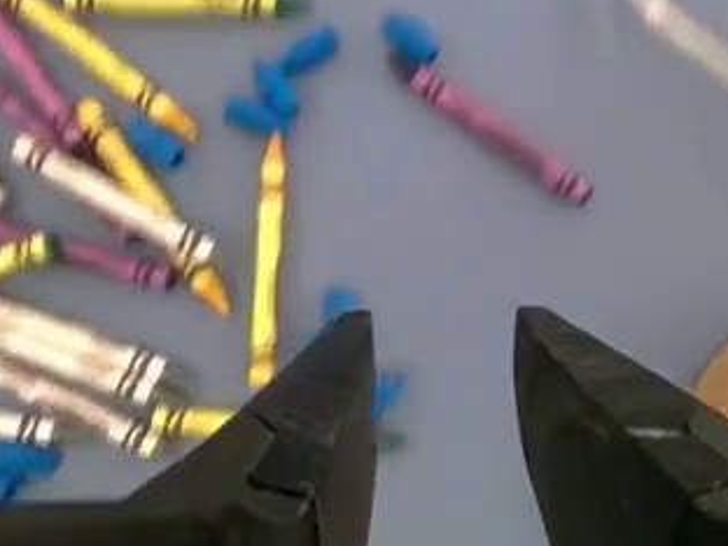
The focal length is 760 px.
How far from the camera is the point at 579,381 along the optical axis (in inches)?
3.20

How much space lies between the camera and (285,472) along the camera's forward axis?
0.208ft

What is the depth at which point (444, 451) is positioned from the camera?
0.28m

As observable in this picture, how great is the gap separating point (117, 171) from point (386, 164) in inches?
3.82

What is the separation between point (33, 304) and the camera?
0.900 ft

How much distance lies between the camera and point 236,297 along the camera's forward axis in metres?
0.28

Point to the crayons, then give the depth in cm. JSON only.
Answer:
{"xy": [64, 178], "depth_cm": 26.1}

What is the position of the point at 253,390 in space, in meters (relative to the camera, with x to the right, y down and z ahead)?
(-0.040, 0.042, 0.279)

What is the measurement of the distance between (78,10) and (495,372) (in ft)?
0.67

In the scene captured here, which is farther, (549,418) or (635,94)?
(635,94)

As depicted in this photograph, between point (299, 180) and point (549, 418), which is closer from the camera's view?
point (549, 418)

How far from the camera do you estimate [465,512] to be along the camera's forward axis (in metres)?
0.28

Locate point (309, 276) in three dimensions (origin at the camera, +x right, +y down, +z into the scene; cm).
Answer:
(-2.0, 0.1, 28.0)

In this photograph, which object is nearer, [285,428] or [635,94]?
[285,428]

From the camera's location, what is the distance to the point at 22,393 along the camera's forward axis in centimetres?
26.9

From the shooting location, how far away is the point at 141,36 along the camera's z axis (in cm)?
27.7

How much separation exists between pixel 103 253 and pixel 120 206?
19mm

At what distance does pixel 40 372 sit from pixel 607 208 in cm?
21.7
